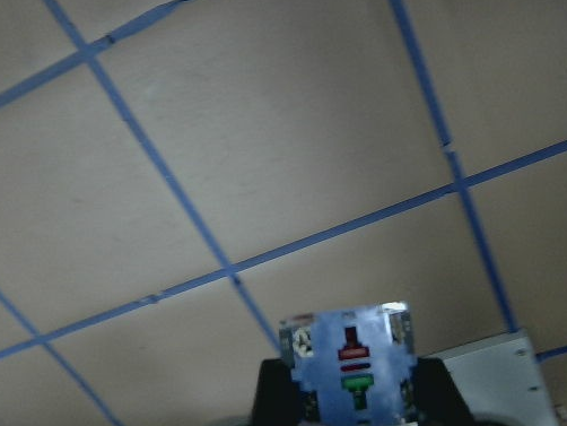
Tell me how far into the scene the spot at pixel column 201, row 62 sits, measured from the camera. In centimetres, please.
42.3 centimetres

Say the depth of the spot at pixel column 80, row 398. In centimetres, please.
68.1 centimetres

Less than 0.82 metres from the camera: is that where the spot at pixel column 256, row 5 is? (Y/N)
Y

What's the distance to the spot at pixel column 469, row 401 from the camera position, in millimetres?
590 millimetres

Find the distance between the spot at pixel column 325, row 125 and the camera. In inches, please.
17.3 inches

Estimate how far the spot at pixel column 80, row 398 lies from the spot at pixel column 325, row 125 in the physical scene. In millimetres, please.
486 millimetres

